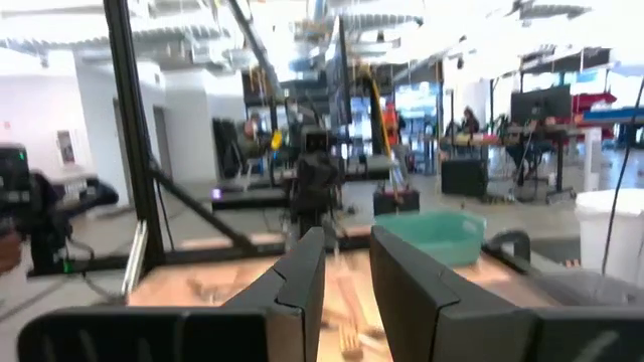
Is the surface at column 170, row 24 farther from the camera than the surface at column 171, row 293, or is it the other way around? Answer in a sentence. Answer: Of the surface at column 170, row 24 and the surface at column 171, row 293, the more remote from the camera is the surface at column 170, row 24.
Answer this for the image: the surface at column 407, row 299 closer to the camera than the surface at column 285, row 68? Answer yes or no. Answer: Yes
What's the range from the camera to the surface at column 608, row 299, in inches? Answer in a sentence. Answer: The depth of the surface at column 608, row 299 is 15.0 inches.
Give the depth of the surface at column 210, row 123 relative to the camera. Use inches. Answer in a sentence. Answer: The distance between the lens and the surface at column 210, row 123 is 212.0 inches.
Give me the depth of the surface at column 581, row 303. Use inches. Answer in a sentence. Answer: The camera is separated from the surface at column 581, row 303 by 15.6 inches.
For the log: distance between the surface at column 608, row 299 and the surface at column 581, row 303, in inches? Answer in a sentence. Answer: The distance of the surface at column 608, row 299 from the surface at column 581, row 303 is about 1.1 inches.
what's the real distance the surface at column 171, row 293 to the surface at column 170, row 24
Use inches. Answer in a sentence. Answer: The segment joining the surface at column 171, row 293 and the surface at column 170, row 24 has a length of 196.7 inches.
